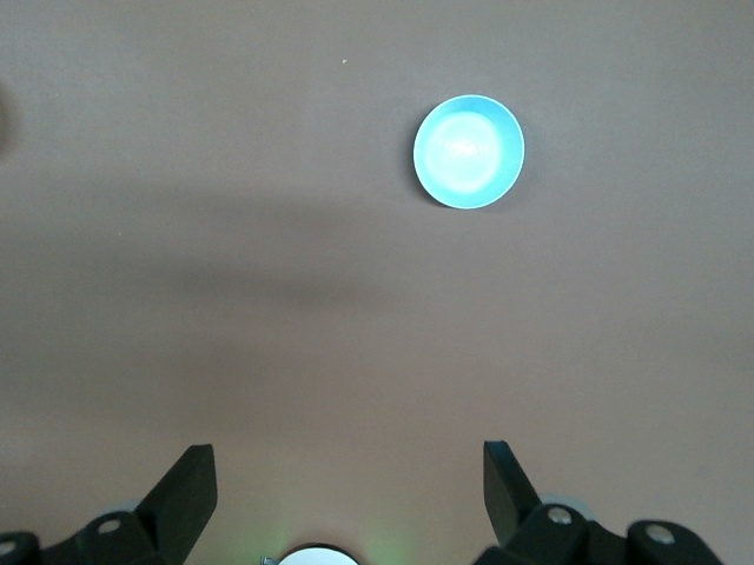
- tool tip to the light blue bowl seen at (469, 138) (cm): 43.9
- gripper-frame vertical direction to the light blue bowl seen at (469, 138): up
